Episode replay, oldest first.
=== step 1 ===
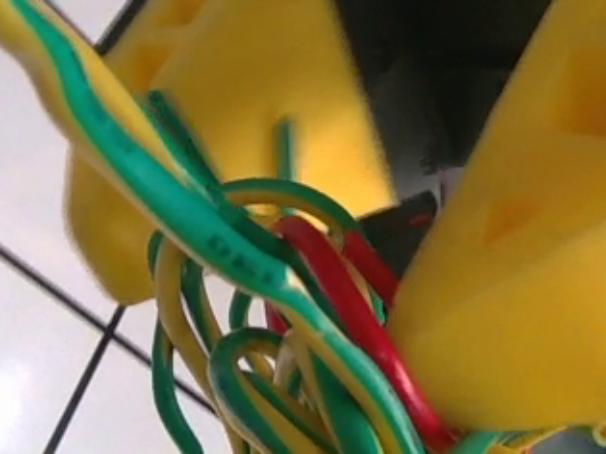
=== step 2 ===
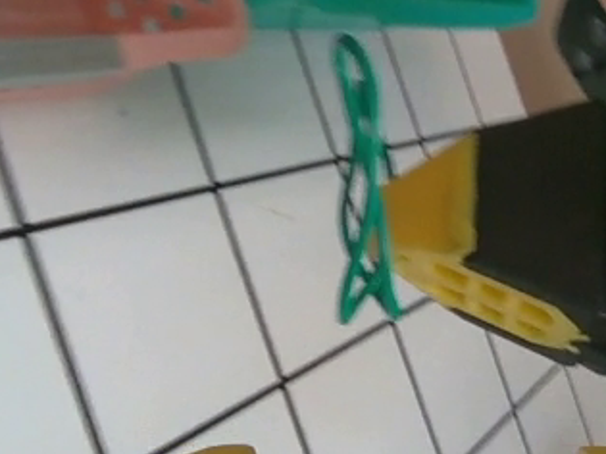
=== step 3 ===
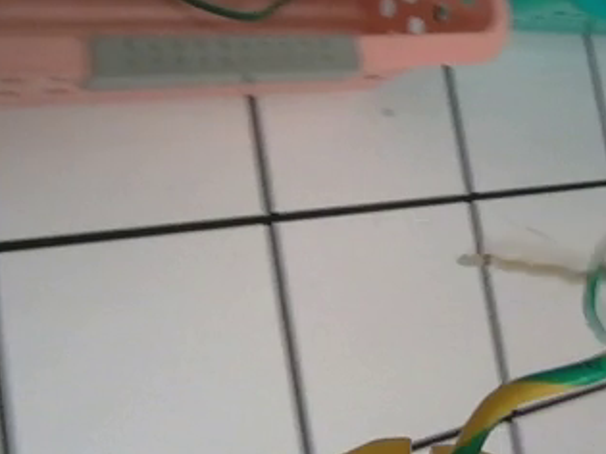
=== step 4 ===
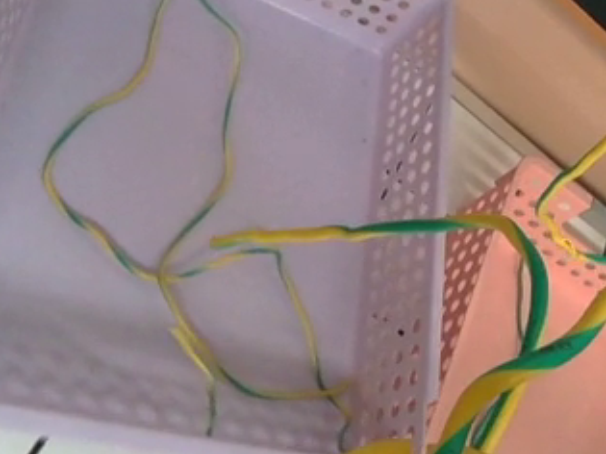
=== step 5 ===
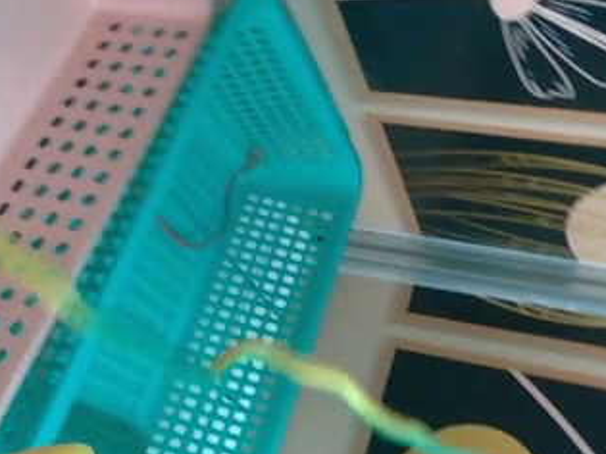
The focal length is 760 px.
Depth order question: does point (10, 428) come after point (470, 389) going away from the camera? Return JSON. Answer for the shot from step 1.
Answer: {"estimate": true}
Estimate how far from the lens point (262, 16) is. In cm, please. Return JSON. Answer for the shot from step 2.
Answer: {"estimate_cm": 36.7}
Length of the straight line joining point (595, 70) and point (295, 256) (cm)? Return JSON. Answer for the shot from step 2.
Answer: {"estimate_cm": 21.0}
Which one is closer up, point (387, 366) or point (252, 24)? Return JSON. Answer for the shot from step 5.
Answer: {"estimate": "point (252, 24)"}
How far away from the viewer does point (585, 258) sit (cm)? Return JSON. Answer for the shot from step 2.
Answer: {"estimate_cm": 17.3}
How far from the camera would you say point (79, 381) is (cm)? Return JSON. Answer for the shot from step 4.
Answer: {"estimate_cm": 40.9}
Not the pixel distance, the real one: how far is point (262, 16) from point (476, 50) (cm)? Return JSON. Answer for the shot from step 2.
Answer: {"estimate_cm": 31.6}
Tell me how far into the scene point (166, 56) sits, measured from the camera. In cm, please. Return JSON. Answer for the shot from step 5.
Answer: {"estimate_cm": 46.4}
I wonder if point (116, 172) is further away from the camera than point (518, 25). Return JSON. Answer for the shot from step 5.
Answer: {"estimate": false}
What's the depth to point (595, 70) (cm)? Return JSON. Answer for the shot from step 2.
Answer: {"estimate_cm": 22.9}
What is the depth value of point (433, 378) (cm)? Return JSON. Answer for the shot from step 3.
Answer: {"estimate_cm": 32.1}
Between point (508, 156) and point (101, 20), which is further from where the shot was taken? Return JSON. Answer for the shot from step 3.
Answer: {"estimate": "point (508, 156)"}
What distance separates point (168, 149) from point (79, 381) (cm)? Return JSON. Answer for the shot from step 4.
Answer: {"estimate_cm": 14.4}
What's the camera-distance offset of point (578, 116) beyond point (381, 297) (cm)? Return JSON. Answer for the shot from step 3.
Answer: {"estimate_cm": 6.6}
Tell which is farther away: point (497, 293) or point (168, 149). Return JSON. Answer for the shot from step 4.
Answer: {"estimate": "point (497, 293)"}
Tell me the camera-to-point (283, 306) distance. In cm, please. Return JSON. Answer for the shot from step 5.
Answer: {"estimate_cm": 63.8}
